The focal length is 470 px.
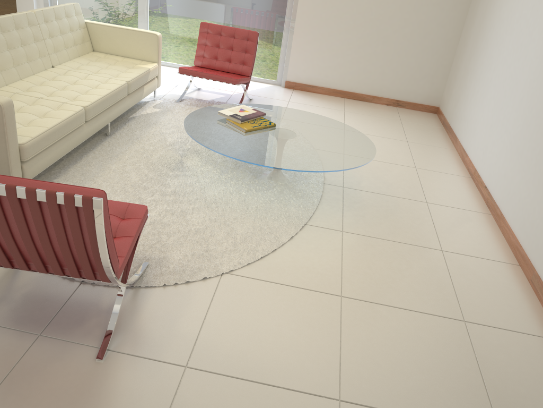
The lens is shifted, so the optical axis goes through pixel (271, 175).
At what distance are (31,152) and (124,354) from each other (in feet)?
5.04

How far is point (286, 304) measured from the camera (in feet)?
8.43

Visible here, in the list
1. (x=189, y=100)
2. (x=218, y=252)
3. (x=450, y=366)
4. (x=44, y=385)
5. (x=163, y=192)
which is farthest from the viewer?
(x=189, y=100)

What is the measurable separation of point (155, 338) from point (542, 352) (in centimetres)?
203

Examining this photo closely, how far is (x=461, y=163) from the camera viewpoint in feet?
15.6

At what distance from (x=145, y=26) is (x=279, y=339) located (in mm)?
5234

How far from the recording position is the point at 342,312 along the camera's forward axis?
2.58 meters

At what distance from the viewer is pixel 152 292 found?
2.52 meters

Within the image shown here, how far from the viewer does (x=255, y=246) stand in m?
3.00

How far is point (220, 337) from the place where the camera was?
2299 millimetres

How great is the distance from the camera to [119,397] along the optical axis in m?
1.94

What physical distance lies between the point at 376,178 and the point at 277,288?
1.86m

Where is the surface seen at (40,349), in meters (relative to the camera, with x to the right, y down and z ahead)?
(-1.03, 0.77, 2.10)

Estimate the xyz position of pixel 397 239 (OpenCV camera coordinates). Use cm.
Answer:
(89, 45, 331)

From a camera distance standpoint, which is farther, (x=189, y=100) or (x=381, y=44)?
(x=381, y=44)

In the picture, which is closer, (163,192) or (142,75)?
(163,192)

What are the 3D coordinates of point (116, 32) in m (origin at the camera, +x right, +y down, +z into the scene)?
(-1.62, -1.50, 4.91)

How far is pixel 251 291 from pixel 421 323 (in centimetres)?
95

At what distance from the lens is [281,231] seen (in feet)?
10.5

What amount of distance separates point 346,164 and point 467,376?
1.56 m

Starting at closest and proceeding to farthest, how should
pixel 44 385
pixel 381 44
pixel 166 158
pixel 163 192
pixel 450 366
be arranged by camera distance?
1. pixel 44 385
2. pixel 450 366
3. pixel 163 192
4. pixel 166 158
5. pixel 381 44

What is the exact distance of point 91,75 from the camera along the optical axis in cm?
429

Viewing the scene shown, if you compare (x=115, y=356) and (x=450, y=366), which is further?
(x=450, y=366)
